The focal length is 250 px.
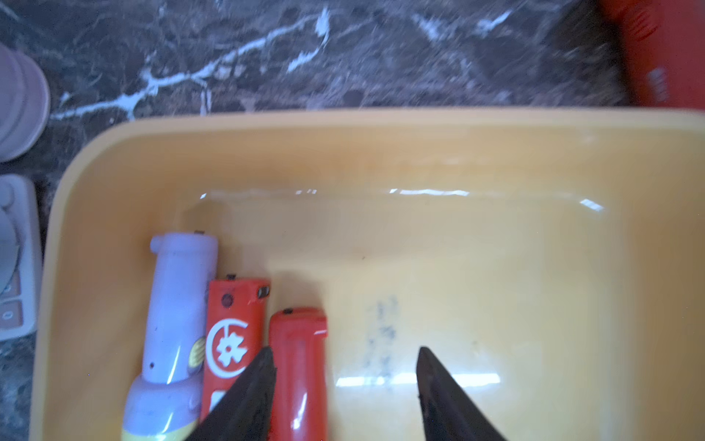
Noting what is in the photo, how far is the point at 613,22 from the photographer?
0.612 ft

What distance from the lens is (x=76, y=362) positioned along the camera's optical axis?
5.64 inches

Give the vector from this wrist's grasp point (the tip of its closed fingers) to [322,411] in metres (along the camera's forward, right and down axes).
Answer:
(0.057, -0.014, 0.061)

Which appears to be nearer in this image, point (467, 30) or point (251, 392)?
point (251, 392)

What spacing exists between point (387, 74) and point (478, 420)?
206mm

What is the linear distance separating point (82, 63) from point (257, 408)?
0.303 metres

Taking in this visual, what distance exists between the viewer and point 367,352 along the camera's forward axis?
0.591 ft

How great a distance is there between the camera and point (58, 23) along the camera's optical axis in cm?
21.8

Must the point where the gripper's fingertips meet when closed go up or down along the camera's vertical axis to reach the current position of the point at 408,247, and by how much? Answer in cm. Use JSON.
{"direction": "up", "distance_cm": 3.0}

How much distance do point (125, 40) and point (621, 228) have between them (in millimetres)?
418

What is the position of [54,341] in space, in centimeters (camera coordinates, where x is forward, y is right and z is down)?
(13.5, -15.9, 6.3)

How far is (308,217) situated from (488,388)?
172 millimetres

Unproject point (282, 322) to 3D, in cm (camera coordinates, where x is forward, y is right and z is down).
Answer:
(15.2, -3.8, 6.0)

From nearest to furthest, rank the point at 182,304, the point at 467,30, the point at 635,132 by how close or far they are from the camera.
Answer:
the point at 635,132, the point at 182,304, the point at 467,30

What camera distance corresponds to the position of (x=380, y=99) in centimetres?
19.5

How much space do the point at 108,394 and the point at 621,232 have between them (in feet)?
1.192

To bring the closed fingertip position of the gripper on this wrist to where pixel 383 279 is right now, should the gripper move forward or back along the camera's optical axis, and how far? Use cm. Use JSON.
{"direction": "forward", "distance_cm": 8.8}

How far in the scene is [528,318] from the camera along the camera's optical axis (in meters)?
0.175

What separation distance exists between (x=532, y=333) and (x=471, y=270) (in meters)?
0.058

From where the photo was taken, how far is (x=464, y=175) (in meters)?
0.180

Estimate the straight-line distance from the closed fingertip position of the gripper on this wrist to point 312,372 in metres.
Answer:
0.068

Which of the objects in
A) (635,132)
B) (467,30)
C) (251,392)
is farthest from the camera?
(467,30)

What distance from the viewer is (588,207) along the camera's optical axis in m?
0.179

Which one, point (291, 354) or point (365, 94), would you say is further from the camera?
point (365, 94)

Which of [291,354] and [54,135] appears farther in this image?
[54,135]

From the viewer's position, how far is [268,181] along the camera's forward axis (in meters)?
0.186

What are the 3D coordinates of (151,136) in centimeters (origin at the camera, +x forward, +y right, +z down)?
(12.9, -10.2, -4.1)
